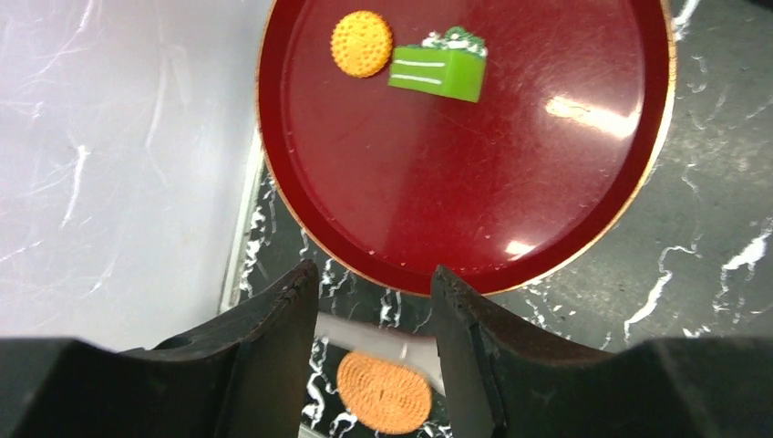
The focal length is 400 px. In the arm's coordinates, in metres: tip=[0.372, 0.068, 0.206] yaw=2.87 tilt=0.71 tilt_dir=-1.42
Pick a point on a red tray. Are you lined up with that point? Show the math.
Red tray: at (481, 187)
Going straight down, the gripper lands at: (452, 192)
Gap right in the image ≈ 0.023 m
Gap up in the image ≈ 0.005 m
Image right, in the arm's axes = (cos(yaw), sin(yaw)) = (cos(2.87), sin(2.87)) = (-0.963, 0.268)
Image up, in the arm's axes = (-sin(yaw), cos(yaw)) = (-0.268, -0.963)
Move = gap right · image right + gap up · image up = 0.023 · (-0.963, 0.268) + 0.005 · (-0.268, -0.963) = (-0.023, 0.001) m
Goal = tip + move = (0.372, 0.068) + (-0.023, 0.001) = (0.349, 0.069) m
Distance to move = √((-0.023)² + 0.001²) = 0.023 m
Lined up (within 0.02 m)? 0.023 ≥ 0.02, so no
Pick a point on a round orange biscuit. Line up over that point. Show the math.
Round orange biscuit: at (361, 41)
Going straight down, the gripper lands at: (452, 192)
Gap right in the image ≈ -0.071 m
Gap up in the image ≈ 0.115 m
Image right, in the arm's axes = (cos(yaw), sin(yaw)) = (cos(2.87), sin(2.87)) = (-0.963, 0.268)
Image up, in the arm's axes = (-sin(yaw), cos(yaw)) = (-0.268, -0.963)
Move = gap right · image right + gap up · image up = -0.071 · (-0.963, 0.268) + 0.115 · (-0.268, -0.963) = (0.038, -0.130) m
Goal = tip + move = (0.372, 0.068) + (0.038, -0.130) = (0.410, -0.062) m
Distance to move = √(0.038² + (-0.130)²) = 0.135 m
Already lined up (within 0.02 m)? 0.135 ≥ 0.02, so no
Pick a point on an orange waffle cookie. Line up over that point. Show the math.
Orange waffle cookie: at (385, 392)
Going straight down, the gripper lands at: (452, 192)
Gap right in the image ≈ -0.058 m
Gap up in the image ≈ -0.205 m
Image right, in the arm's axes = (cos(yaw), sin(yaw)) = (cos(2.87), sin(2.87)) = (-0.963, 0.268)
Image up, in the arm's axes = (-sin(yaw), cos(yaw)) = (-0.268, -0.963)
Move = gap right · image right + gap up · image up = -0.058 · (-0.963, 0.268) + (-0.205) · (-0.268, -0.963) = (0.111, 0.182) m
Goal = tip + move = (0.372, 0.068) + (0.111, 0.182) = (0.483, 0.250) m
Distance to move = √(0.111² + 0.182²) = 0.213 m
Already lined up (within 0.02 m)? 0.213 ≥ 0.02, so no
